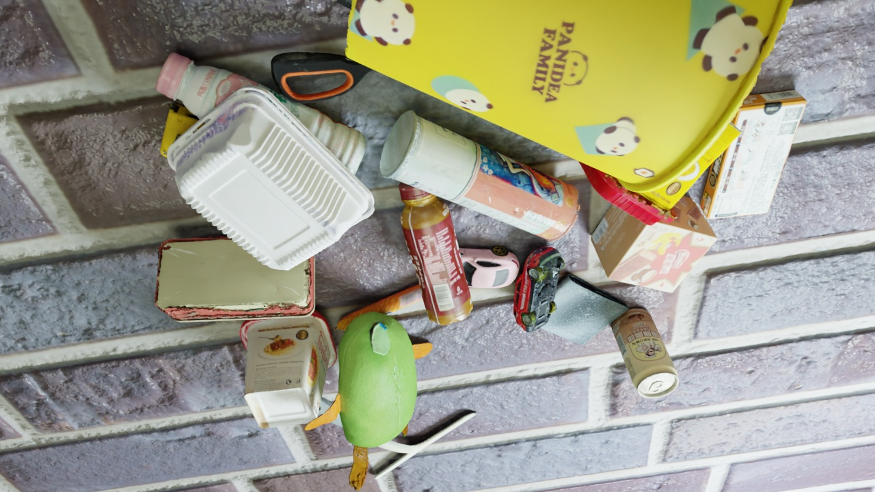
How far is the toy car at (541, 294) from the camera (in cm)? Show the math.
Edge pixels: (546, 246), (527, 331)
True size parallel to the image plane ≈ 11.2 cm
Apparent size = √((546 − 527)² + (331 − 246)²) = 87 px
Focal length ≈ 630 px
Depth = focal length × true size ÷ apparent size = 630 × 11.2 ÷ 87 = 81.1 cm
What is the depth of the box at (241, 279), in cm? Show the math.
Edge pixels: (156, 280), (315, 277)
True size parallel to the image plane ≈ 18.0 cm
Apparent size = √((315 − 156)² + (280 − 277)²) = 159 px
Depth = focal length × true size ÷ apparent size = 630 × 18.0 ÷ 159 = 71.3 cm
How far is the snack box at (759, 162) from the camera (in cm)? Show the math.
Edge pixels: (773, 92), (729, 217)
True size parallel to the image plane ≈ 15.1 cm
Apparent size = √((773 − 729)² + (217 − 92)²) = 133 px
Depth = focal length × true size ÷ apparent size = 630 × 15.1 ÷ 133 = 71.5 cm
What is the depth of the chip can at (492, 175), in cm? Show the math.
Edge pixels: (386, 138), (573, 224)
True size parallel to the image plane ≈ 21.8 cm
Apparent size = √((573 − 386)² + (224 − 138)²) = 206 px
Depth = focal length × true size ÷ apparent size = 630 × 21.8 ÷ 206 = 66.7 cm
